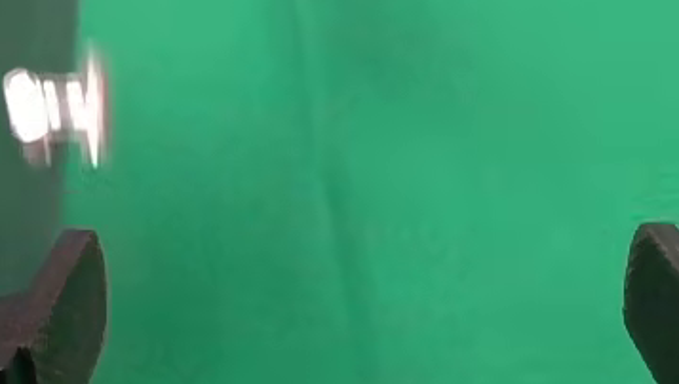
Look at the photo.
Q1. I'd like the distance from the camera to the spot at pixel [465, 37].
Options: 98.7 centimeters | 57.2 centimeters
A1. 57.2 centimeters

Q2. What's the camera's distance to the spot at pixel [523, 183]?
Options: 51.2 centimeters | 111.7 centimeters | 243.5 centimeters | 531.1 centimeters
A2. 51.2 centimeters

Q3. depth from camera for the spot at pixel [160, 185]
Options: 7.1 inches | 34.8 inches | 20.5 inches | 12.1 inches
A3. 20.5 inches

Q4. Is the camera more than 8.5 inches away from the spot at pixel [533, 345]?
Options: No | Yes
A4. Yes

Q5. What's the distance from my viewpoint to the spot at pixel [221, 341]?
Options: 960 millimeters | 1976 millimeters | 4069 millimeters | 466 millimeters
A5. 466 millimeters

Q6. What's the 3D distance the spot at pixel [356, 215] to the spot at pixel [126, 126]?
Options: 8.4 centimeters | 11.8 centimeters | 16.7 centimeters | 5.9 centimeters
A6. 16.7 centimeters

